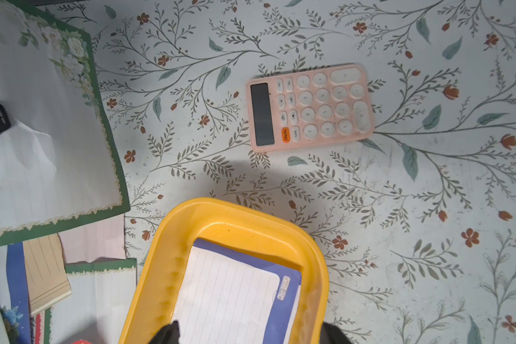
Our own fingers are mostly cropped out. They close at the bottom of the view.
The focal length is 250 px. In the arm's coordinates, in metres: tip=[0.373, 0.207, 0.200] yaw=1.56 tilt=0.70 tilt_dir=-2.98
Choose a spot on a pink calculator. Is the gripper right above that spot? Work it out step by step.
Pink calculator: pixel (310, 107)
Spot straight below the gripper: (278, 287)
Error right in the image ≈ 0.039 m
Error up in the image ≈ 0.186 m
Image right, in the arm's axes = (cos(yaw), sin(yaw)) = (cos(1.56), sin(1.56)) = (0.011, 1.000)
Image up, in the arm's axes = (-sin(yaw), cos(yaw)) = (-1.000, 0.011)
Move = error right × image right + error up × image up = 0.039 × (0.011, 1.000) + 0.186 × (-1.000, 0.011) = (-0.186, 0.041) m
New position = tip + move = (0.373, 0.207) + (-0.186, 0.041) = (0.187, 0.248) m
Length of the move = √((-0.186)² + 0.041²) = 0.190 m
Lined up (within 0.02 m)? 0.190 ≥ 0.02, so no
